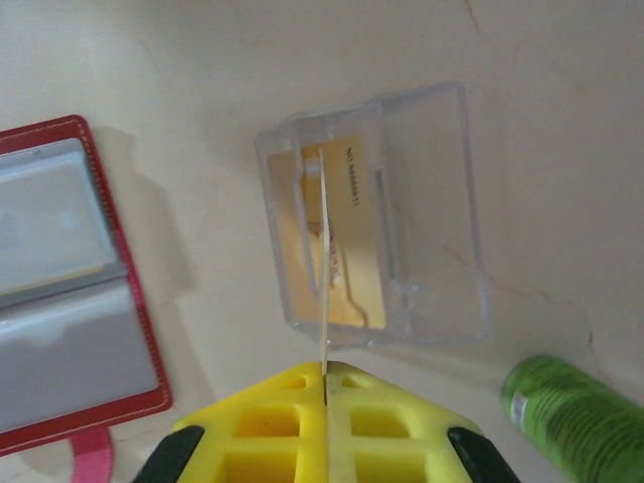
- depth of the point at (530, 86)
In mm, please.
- approximately 213 millimeters
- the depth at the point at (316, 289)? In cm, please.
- approximately 19.6 centimeters
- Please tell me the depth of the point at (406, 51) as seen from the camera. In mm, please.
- approximately 206 millimeters
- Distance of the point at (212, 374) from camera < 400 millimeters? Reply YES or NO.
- YES
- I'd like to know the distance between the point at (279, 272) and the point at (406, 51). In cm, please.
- approximately 13.4 centimeters
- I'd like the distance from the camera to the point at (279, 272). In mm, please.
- approximately 213 millimeters
